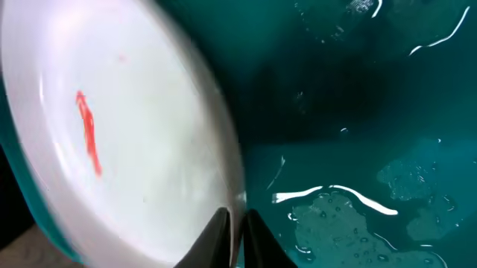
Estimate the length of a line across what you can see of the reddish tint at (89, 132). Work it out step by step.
True size ≈ 5.5 cm
Edges: (80, 91), (99, 175)
Size in the image = √((99 − 80)² + (175 − 91)²) = 86 px
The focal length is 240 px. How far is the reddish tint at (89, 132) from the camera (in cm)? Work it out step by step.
Depth = focal length × true size / size in the image = 240 × 5.5 / 86 = 15.3 cm
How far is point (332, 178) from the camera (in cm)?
11.8
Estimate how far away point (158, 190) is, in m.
0.140
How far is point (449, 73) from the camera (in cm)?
8.8
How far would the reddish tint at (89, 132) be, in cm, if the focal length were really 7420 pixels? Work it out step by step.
Depth = focal length × true size / size in the image = 7420 × 5.5 / 86 = 474.5 cm
